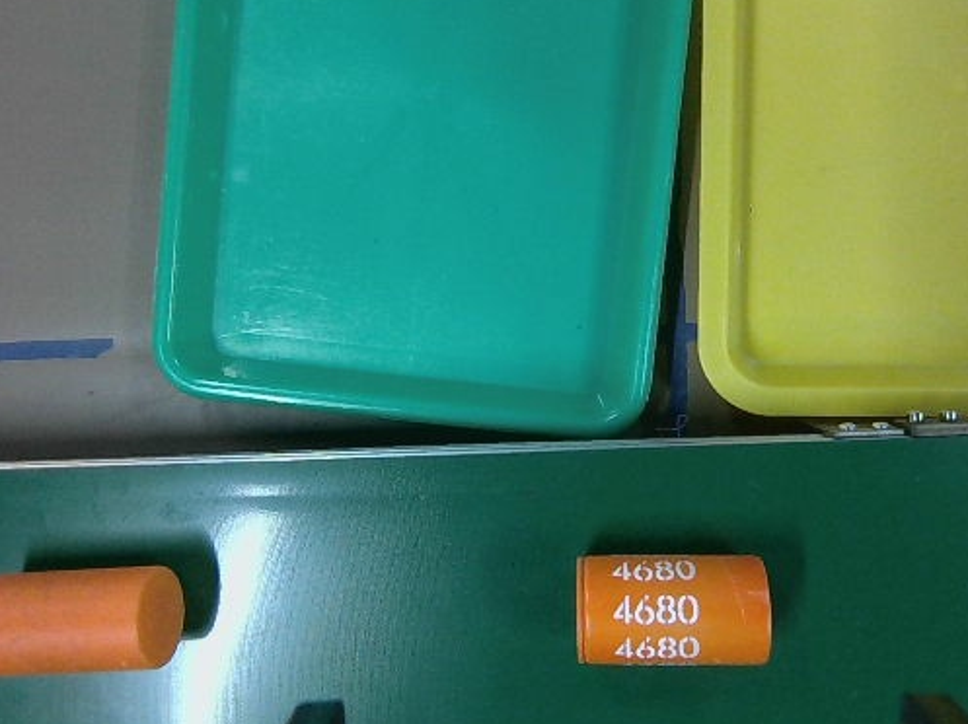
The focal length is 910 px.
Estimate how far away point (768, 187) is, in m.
0.462
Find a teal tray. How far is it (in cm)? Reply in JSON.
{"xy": [425, 117], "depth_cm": 46.7}
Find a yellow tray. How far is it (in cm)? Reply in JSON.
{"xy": [937, 109], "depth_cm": 45.7}
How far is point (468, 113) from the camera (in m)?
0.466
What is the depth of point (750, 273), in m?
0.464
